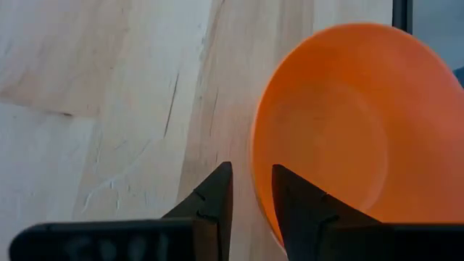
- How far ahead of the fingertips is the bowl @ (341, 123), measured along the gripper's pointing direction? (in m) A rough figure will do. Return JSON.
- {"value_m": 0.04}
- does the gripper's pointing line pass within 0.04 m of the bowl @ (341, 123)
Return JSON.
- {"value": false}
